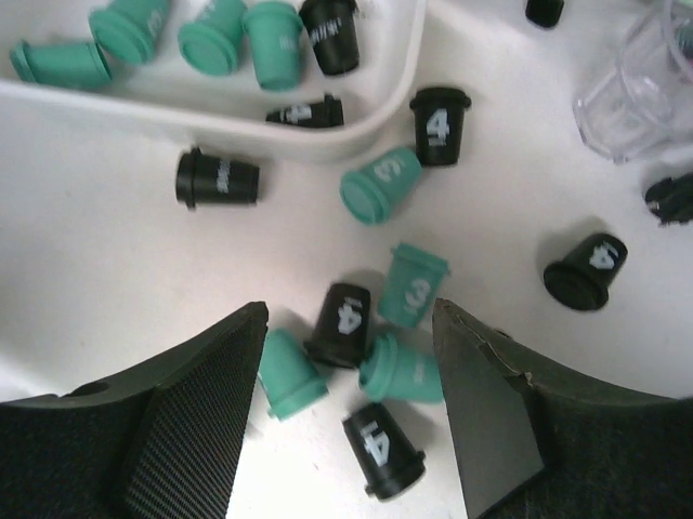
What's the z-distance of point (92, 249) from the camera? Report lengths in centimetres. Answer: Depth: 25.5 centimetres.
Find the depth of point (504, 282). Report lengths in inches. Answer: It's 10.3 inches away.
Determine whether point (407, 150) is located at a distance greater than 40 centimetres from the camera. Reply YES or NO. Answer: NO
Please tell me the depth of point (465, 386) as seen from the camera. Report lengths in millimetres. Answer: Depth: 110 millimetres.
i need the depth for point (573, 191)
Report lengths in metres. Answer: I'd say 0.270 metres.
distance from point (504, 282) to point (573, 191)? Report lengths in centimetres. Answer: I'd say 7.6 centimetres.
